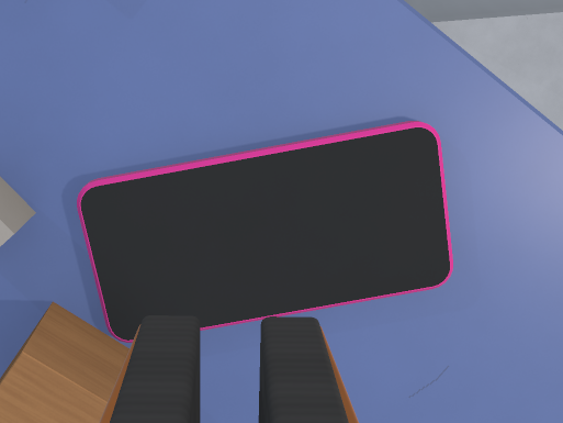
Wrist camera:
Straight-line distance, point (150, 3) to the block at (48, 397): 156 mm.
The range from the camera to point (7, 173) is 266 mm.
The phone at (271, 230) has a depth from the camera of 275 mm.
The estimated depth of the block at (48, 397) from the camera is 241 mm.
